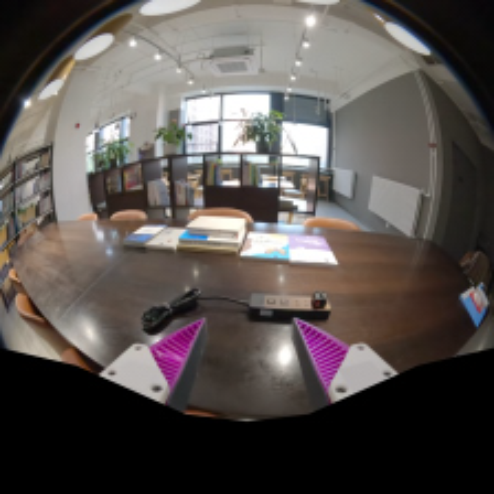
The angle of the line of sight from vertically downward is 64 deg.
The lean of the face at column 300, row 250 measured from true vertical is 87 deg.
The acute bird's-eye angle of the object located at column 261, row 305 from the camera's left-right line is 5 deg.
